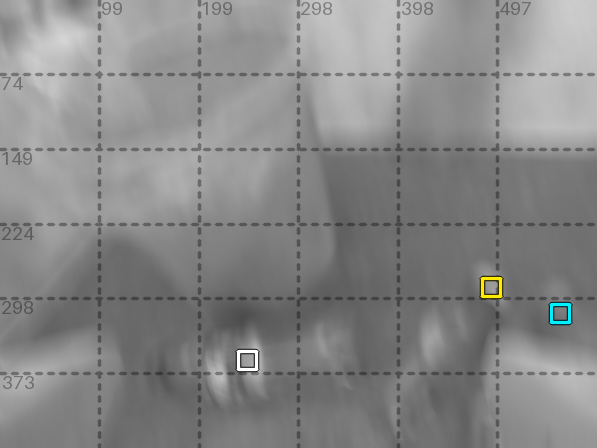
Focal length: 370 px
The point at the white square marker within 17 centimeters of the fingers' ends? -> no
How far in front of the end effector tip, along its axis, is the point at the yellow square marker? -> I'd say 23.5 centimeters.
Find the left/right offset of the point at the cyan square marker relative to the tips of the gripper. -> About 24.0 centimeters right.
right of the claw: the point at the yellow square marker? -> yes
